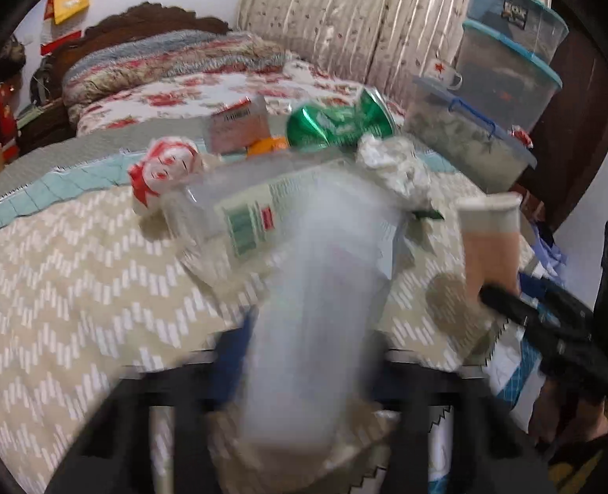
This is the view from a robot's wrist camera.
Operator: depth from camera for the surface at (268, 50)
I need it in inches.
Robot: roughly 43.9 inches
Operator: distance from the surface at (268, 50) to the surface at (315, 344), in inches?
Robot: roughly 64.7 inches
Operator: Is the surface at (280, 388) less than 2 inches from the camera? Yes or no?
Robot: no
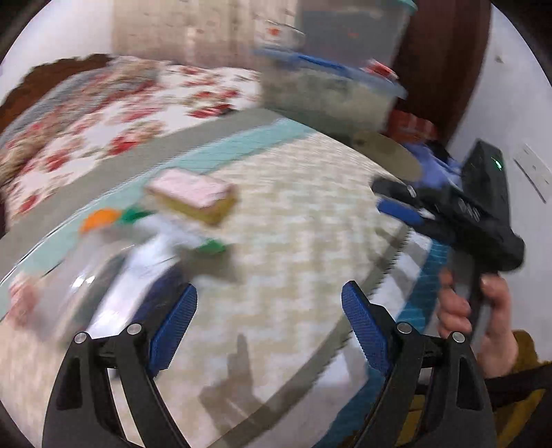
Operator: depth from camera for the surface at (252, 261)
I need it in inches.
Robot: roughly 8.7 inches
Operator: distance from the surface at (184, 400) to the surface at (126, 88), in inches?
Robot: roughly 61.4 inches
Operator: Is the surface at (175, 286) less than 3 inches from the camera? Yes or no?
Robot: no
